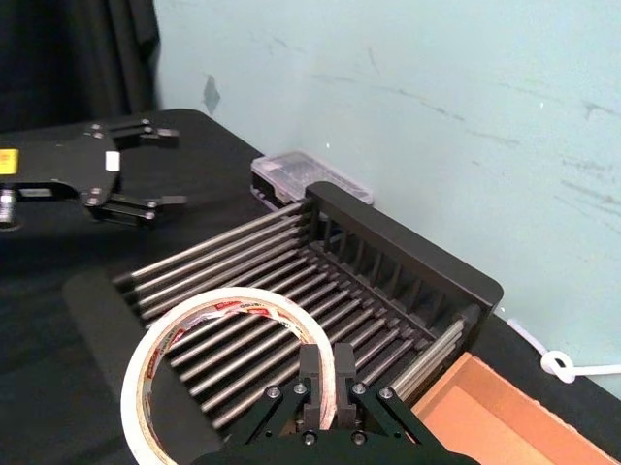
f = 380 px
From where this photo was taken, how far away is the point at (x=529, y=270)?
Approx. 35.9cm.
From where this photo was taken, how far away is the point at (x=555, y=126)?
Approx. 30.0cm.
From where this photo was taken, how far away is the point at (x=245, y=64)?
Approx. 61.7cm.
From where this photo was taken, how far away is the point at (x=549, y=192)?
Approx. 32.0cm.
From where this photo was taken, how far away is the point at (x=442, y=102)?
Approx. 36.8cm.
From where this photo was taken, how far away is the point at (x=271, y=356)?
Approx. 32.9cm.
